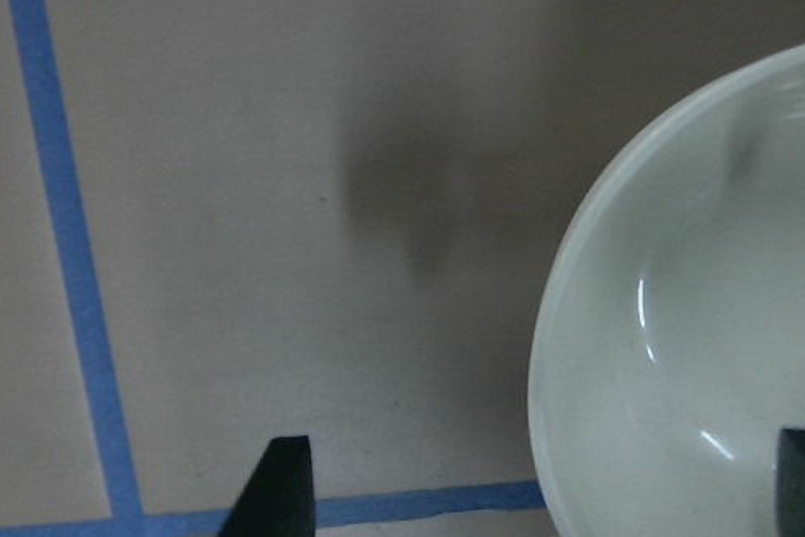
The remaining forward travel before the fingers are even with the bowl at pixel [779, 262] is 6.9 centimeters.
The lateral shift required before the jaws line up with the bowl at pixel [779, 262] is 7.6 centimeters to the right.
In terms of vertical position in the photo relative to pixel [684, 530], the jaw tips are further up.
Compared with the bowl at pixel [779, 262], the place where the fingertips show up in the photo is lower.
